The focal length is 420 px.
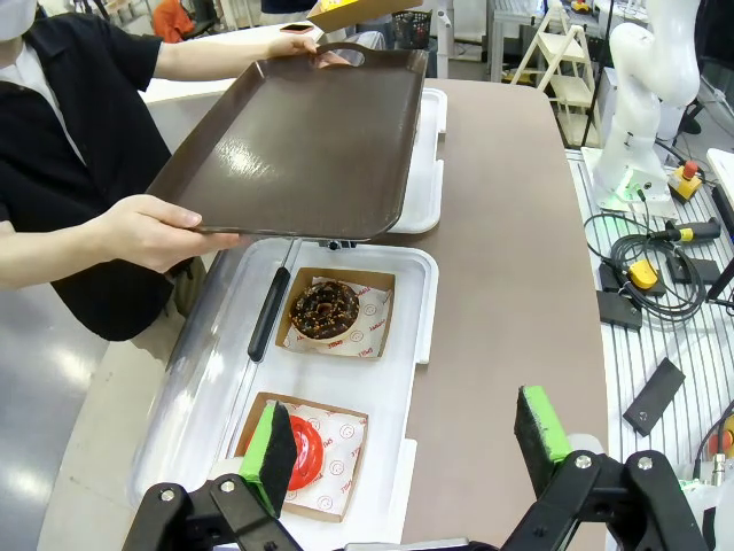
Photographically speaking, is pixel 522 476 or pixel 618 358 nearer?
pixel 522 476

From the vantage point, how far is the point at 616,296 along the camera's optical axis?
69.9 cm

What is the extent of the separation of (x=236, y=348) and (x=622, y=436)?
622 mm

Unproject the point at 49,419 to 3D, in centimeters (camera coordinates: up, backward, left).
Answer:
(-62.9, -142.6, 143.8)

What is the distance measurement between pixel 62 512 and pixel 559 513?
1.88 m

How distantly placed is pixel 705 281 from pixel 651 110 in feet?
1.26

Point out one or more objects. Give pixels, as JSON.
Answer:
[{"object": "red donut", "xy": [306, 449]}]

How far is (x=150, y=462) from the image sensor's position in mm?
444

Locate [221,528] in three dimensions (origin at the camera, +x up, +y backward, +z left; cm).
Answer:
(-6.8, -9.5, 3.9)

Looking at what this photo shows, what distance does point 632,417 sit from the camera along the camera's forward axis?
0.56 meters

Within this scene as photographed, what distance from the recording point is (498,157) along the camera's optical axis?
761 millimetres

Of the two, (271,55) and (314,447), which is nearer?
(314,447)

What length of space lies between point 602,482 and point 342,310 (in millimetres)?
474

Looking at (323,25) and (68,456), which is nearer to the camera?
(323,25)

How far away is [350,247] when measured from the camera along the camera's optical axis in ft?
2.04

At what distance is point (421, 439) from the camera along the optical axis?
47.0 centimetres

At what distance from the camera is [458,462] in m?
0.45

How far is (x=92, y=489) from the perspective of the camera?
1.23m
